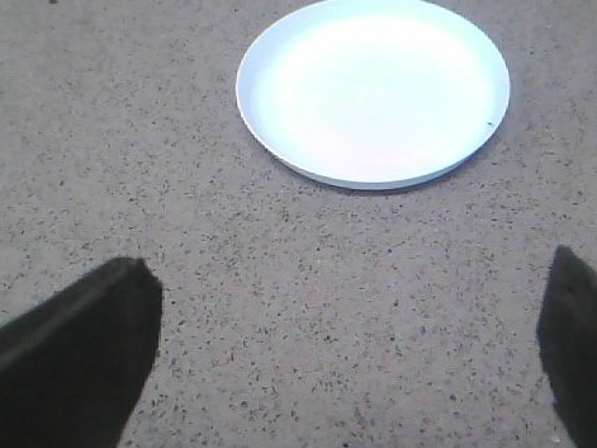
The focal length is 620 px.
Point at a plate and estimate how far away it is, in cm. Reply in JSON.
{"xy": [369, 90], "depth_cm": 44.3}
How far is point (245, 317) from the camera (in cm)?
33.3
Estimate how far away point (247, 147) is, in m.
0.412
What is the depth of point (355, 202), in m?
0.381
